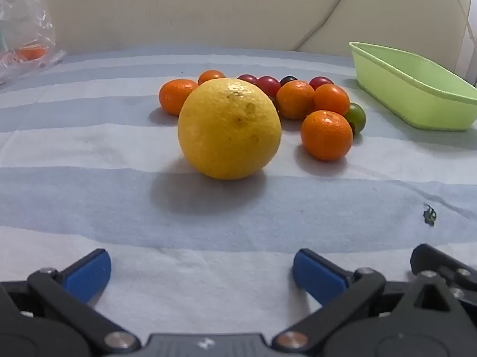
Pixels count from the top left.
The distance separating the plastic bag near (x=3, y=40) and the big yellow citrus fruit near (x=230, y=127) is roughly nineteen inches.
